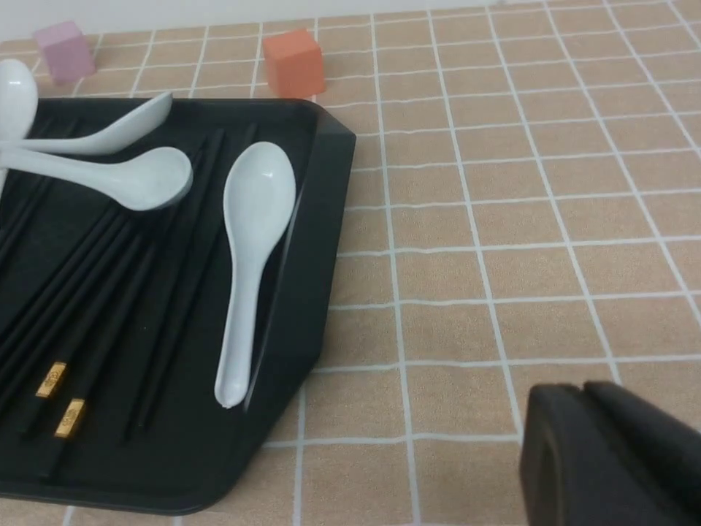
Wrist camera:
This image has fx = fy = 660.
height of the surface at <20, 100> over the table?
Its height is 2.2 cm.

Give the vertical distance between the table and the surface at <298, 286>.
It's 2.4 cm up.

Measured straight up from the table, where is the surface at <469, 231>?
It's 0.0 cm up.

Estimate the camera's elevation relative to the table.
It's 25.2 cm up.

